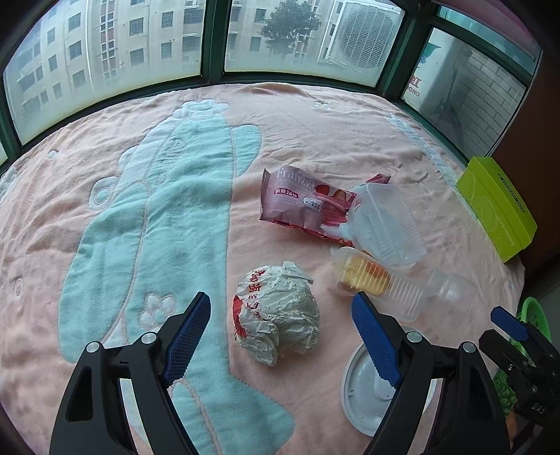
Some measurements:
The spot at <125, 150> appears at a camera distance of 9 inches.
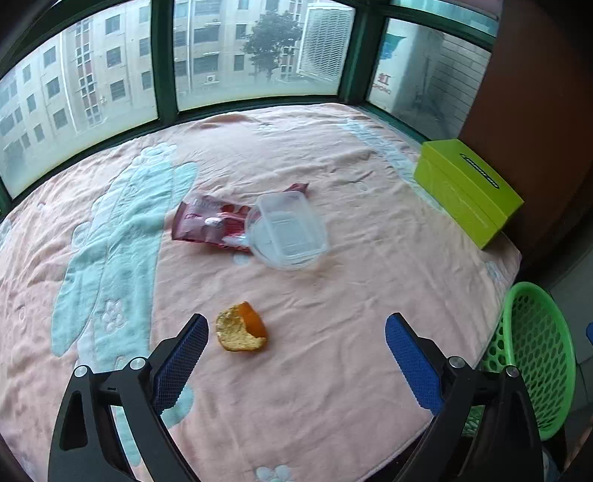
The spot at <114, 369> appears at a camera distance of 6 inches.
